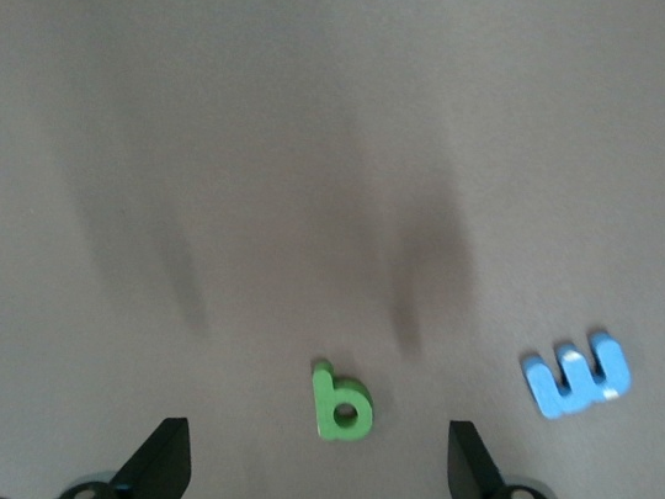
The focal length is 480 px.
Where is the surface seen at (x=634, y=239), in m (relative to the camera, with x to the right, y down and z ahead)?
(0.114, -0.004, 0.175)

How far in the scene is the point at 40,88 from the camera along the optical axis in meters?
0.196

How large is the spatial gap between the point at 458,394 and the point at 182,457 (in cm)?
11.1

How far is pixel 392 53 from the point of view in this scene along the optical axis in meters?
0.176

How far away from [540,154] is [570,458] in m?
0.127

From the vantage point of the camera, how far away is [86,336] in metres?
0.212

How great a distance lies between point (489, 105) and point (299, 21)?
76 mm

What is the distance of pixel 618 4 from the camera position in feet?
0.535

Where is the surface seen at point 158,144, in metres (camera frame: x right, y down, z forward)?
(-0.069, -0.041, 0.193)

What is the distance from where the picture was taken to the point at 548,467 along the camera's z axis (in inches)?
7.69

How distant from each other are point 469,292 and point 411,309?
24mm

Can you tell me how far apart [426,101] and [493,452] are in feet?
0.481

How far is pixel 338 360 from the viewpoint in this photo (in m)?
0.199

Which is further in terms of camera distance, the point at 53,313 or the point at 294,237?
the point at 53,313

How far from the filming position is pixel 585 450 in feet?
0.630

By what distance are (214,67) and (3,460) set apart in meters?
0.210

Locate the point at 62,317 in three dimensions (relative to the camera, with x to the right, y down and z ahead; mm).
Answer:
(-119, 30, 212)

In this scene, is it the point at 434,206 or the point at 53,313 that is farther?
the point at 53,313

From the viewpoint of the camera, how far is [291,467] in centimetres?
21.0

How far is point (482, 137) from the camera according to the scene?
17.6cm

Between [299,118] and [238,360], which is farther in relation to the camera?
[238,360]
